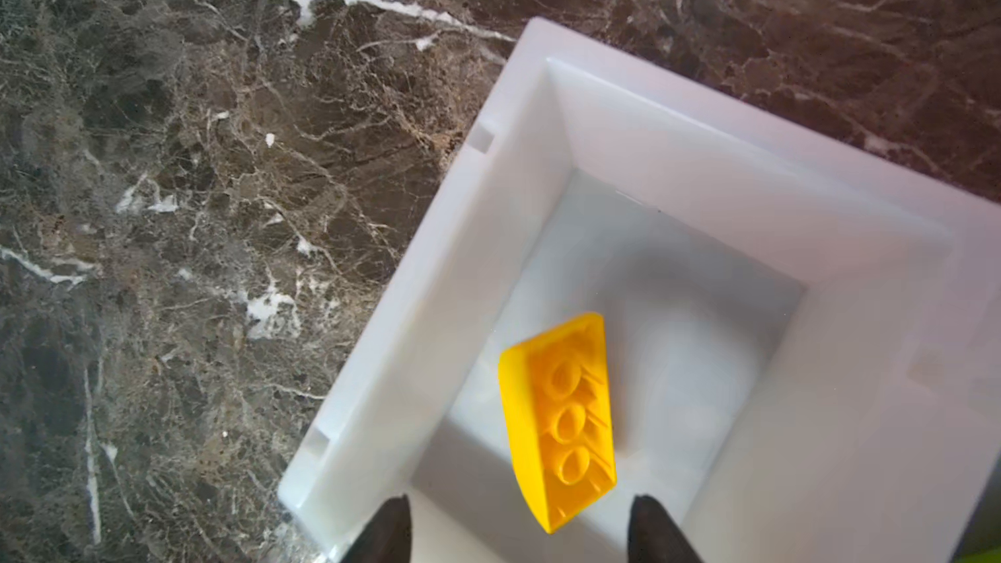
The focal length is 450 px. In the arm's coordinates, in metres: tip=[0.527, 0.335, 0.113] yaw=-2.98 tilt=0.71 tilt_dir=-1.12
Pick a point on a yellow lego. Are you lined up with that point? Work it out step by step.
Yellow lego: at (561, 418)
Where the gripper would land if lowered straight down: (552, 470)
Gap right in the picture ≈ 0.002 m
Gap up in the picture ≈ 0.014 m
Picture right, in the arm's axes = (cos(yaw), sin(yaw)) = (cos(-2.98), sin(-2.98)) = (-0.987, -0.161)
Picture up, in the arm's axes = (-sin(yaw), cos(yaw)) = (0.161, -0.987)
Move = gap right × picture right + gap up × picture up = 0.002 × (-0.987, -0.161) + 0.014 × (0.161, -0.987) = (0.000, -0.014) m
Goal = tip + move = (0.527, 0.335) + (0.000, -0.014) = (0.527, 0.321) m
Length of the move = √(0.000² + (-0.014)²) = 0.014 m
Lined up (within 0.02 m)? 0.014 < 0.02, so yes
